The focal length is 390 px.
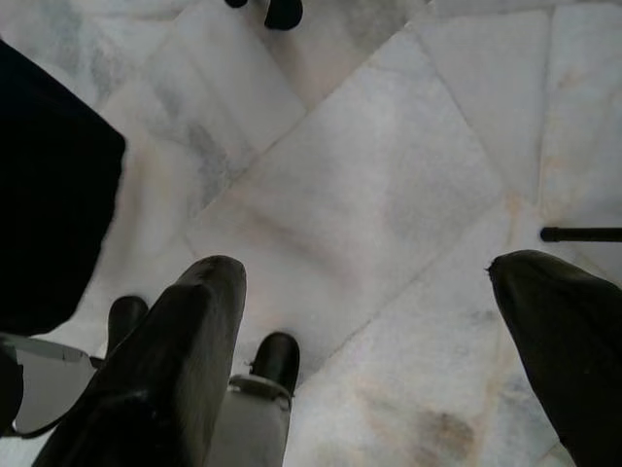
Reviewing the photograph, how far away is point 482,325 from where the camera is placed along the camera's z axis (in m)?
0.625

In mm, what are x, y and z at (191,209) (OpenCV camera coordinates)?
(-204, -31, 666)

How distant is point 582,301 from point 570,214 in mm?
678

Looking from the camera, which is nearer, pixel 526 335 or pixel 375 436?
pixel 526 335

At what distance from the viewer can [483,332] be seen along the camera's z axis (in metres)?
0.624

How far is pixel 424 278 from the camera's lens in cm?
63.6

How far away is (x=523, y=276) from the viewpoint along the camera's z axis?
0.086m

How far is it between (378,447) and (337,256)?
315mm

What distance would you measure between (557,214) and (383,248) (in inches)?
11.38

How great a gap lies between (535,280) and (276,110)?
2.078 feet

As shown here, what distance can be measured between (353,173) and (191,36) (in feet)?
1.235

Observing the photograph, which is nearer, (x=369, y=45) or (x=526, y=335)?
(x=526, y=335)

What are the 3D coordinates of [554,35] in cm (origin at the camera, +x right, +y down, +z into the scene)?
(41.1, -32.4, 65.5)

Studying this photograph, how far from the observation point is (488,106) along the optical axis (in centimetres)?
65.1

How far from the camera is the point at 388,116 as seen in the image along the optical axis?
0.658 meters

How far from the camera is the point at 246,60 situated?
678 millimetres

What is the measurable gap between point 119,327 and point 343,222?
39.7 cm

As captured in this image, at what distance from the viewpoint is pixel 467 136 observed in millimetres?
649

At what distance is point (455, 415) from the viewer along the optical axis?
62.2 cm

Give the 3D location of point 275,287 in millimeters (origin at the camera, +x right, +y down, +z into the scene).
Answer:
(-59, 99, 649)
